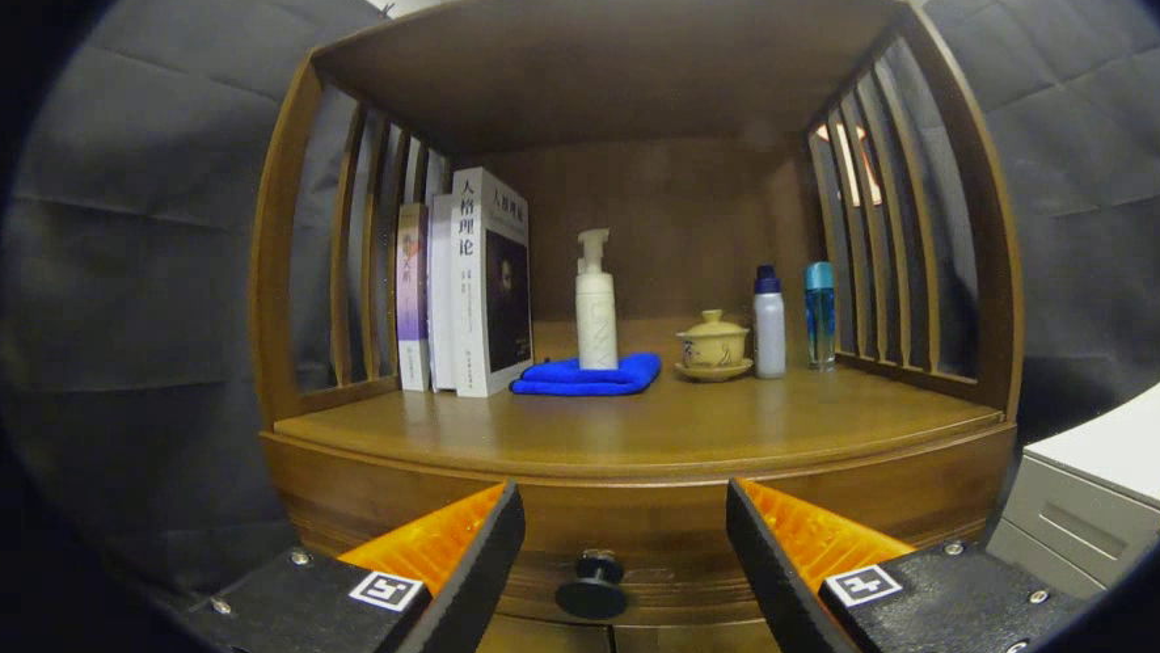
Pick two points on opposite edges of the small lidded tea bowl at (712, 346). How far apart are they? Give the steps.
Actual size ~ 7.0 cm
Opposite edges: (682, 346), (746, 346)
Size in the image = 746 - 682 = 64 px
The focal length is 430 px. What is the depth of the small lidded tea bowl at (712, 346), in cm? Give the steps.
Depth = focal length * actual size / size in the image = 430 * 7.0 / 64 = 47.0 cm
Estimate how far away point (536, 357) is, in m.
0.584
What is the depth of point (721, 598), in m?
0.186
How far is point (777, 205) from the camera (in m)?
0.556
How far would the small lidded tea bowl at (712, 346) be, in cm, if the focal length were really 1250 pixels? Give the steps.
Depth = focal length * actual size / size in the image = 1250 * 7.0 / 64 = 136.7 cm
